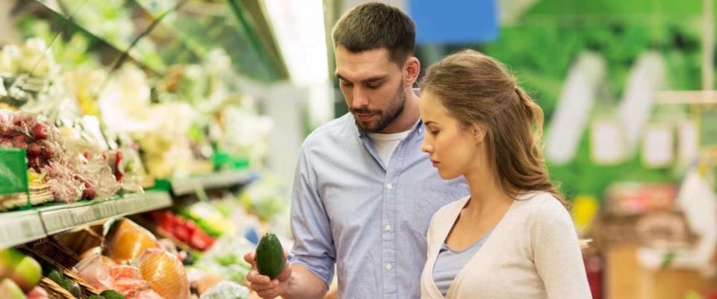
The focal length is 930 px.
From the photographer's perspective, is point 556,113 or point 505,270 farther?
point 556,113

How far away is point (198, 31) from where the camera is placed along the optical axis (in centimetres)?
506

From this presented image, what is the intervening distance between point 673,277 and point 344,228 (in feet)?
22.7

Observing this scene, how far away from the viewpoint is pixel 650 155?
11.5 m

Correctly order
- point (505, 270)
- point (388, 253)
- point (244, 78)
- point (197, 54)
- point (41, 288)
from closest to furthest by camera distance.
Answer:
point (41, 288), point (505, 270), point (388, 253), point (197, 54), point (244, 78)

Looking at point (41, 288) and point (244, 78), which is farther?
point (244, 78)

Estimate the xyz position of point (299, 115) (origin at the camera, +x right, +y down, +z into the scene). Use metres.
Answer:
(-0.62, -0.35, 9.62)

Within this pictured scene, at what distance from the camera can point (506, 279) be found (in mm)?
2072

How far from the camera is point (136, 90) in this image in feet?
13.3

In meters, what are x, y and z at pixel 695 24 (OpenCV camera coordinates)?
(4.19, -1.56, 11.53)

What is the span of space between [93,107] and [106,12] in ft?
1.62

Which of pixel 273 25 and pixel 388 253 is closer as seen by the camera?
pixel 388 253

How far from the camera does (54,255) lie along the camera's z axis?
2373 millimetres

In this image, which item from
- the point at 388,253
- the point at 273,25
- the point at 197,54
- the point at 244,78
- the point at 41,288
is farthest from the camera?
the point at 244,78

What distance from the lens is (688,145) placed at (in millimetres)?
11406

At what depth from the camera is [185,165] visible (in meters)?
4.23

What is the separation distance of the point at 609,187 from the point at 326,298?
9052mm

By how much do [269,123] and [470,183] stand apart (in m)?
5.25

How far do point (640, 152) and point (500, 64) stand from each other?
32.4 ft

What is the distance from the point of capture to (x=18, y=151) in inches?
68.1

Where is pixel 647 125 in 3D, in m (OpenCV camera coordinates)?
(3.59, -0.30, 11.55)

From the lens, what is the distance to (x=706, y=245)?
27.1ft

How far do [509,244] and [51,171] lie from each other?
1.07 metres
